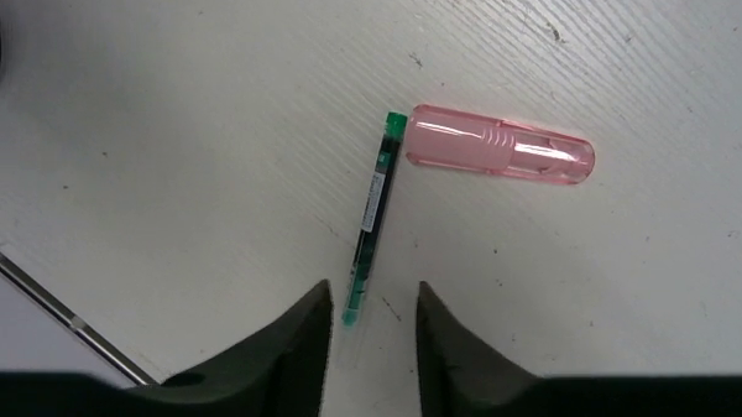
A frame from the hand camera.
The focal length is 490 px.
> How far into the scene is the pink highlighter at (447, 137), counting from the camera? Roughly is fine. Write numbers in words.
two hundred twenty millimetres
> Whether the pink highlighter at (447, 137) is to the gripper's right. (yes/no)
yes
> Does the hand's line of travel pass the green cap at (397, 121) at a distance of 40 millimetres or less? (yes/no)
yes
